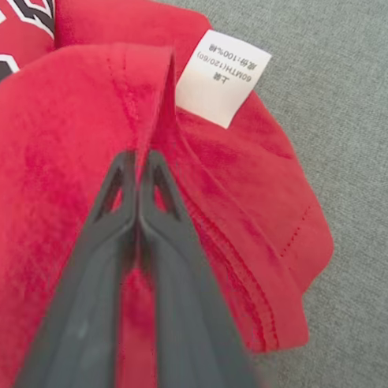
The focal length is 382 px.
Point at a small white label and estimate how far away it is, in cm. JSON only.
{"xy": [221, 76], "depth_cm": 14.1}
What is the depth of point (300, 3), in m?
0.198
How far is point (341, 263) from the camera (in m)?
0.143
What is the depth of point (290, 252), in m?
0.139
